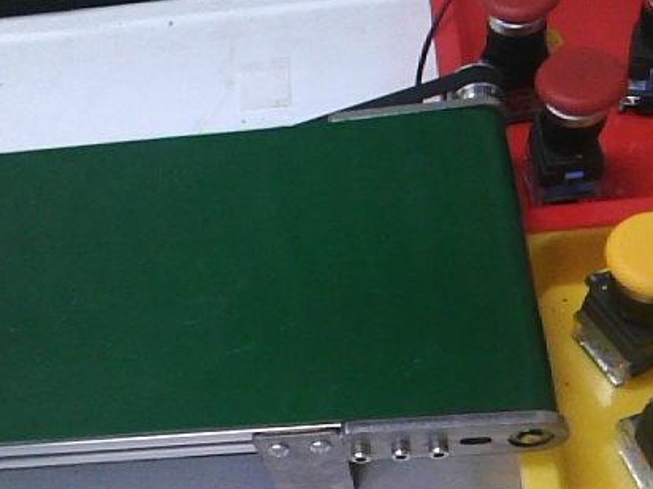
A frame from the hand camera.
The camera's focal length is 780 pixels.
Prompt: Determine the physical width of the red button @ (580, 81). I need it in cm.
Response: 3.7

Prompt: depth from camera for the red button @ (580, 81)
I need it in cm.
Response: 33.6

